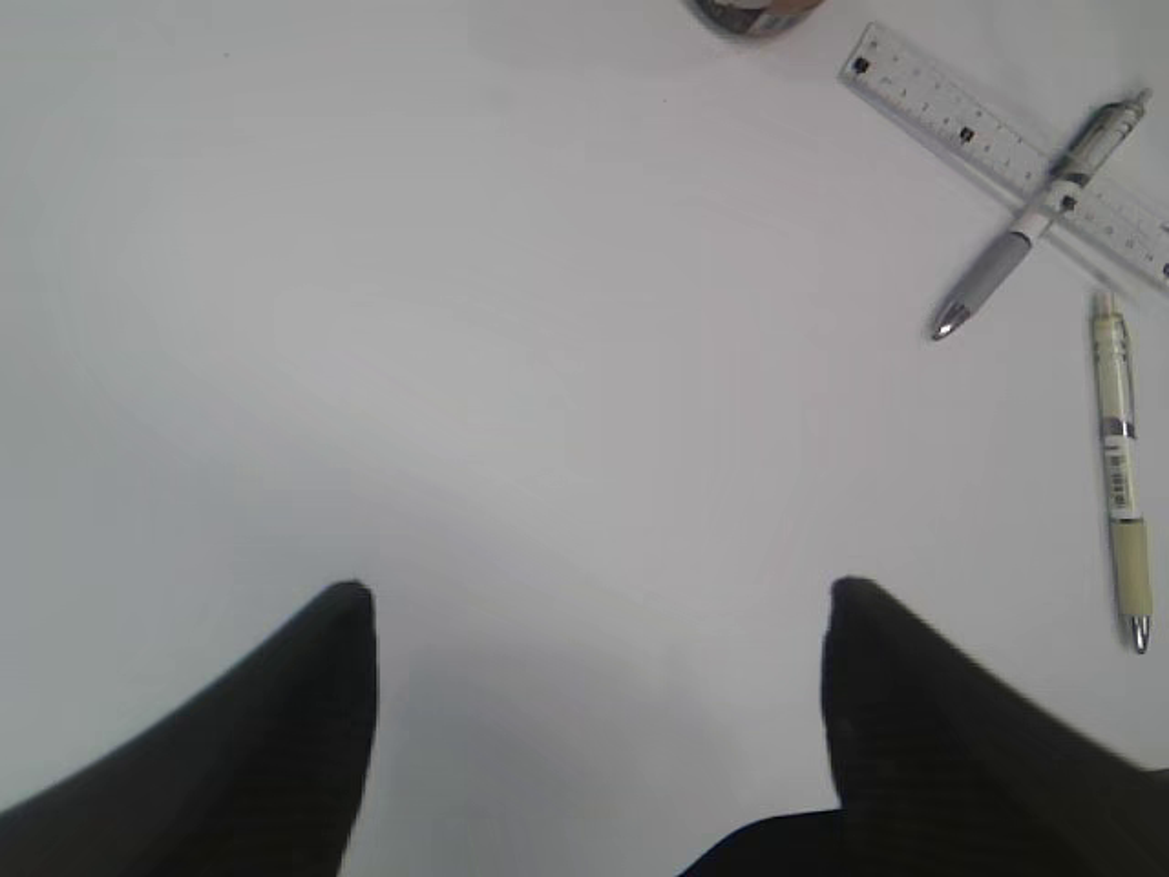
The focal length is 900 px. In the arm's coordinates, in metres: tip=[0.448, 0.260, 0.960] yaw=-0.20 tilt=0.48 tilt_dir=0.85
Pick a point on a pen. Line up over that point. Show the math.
Pen: pixel (1109, 333)
Spot straight below the gripper: (454, 527)
Gap right in the image ~ 0.255 m
Gap up in the image ~ 0.073 m
Image right, in the arm's axes = (cos(yaw), sin(yaw)) = (cos(-0.20), sin(-0.20)) = (0.980, -0.199)
Image up, in the arm's axes = (-sin(yaw), cos(yaw)) = (0.199, 0.980)
Move = gap right * image right + gap up * image up = 0.255 * (0.980, -0.199) + 0.073 * (0.199, 0.980) = (0.264, 0.021) m
Target = tip + move = (0.448, 0.260) + (0.264, 0.021) = (0.712, 0.281) m
Length of the move = sqrt(0.264**2 + 0.021**2) = 0.265 m
Lined up to begin with (within 0.02 m)? 0.265 >= 0.02, so no
